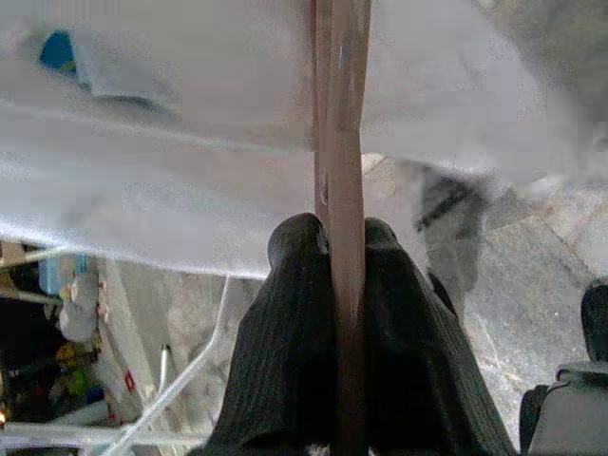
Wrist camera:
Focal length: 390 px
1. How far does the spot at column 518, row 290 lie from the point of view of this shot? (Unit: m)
0.626 m
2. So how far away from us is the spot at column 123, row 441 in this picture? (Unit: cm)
78.1 cm
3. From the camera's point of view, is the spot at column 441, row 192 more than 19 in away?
yes
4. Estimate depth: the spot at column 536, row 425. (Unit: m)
0.266 m
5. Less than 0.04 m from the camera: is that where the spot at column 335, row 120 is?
no
